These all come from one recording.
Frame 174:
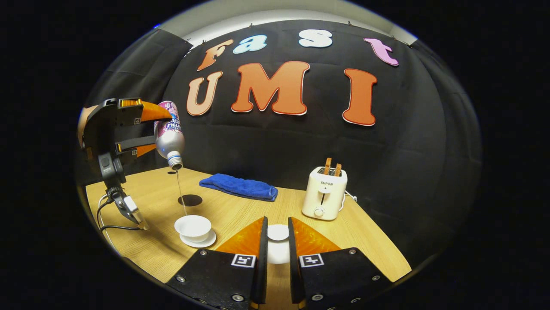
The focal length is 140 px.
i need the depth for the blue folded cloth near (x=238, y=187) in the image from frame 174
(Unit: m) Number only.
0.603

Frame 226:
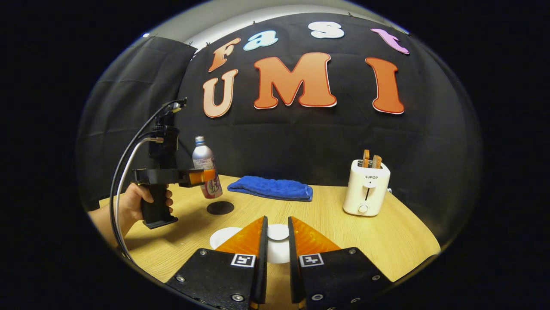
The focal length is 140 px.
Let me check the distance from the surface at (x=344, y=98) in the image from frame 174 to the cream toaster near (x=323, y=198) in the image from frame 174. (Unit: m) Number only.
0.458

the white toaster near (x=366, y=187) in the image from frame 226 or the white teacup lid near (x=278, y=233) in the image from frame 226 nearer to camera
white teacup lid

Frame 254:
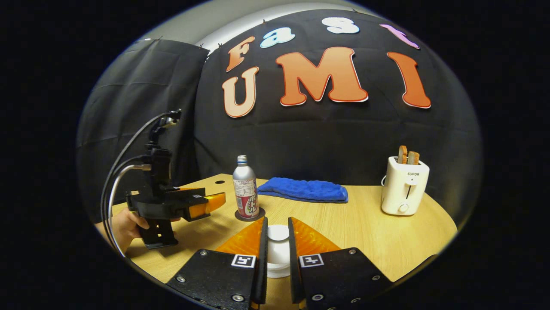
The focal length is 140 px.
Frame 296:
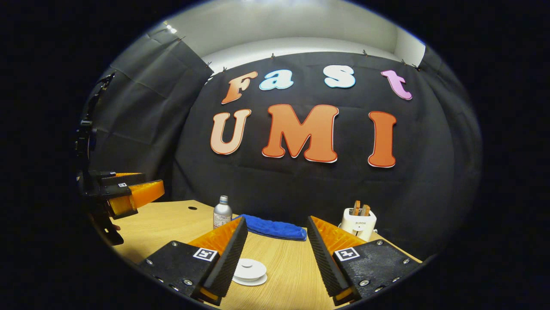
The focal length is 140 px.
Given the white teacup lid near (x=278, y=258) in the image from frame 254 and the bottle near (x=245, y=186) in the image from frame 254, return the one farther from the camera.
bottle

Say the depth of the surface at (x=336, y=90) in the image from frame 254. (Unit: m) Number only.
0.455

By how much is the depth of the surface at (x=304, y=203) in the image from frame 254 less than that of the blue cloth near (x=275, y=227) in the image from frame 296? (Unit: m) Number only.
0.104

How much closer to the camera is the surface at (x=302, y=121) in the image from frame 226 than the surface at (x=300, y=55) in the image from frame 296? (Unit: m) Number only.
0.254

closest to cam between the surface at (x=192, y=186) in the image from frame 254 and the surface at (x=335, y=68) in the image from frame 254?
surface at (x=335, y=68) in the image from frame 254

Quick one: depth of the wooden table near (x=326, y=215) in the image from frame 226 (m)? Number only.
0.386

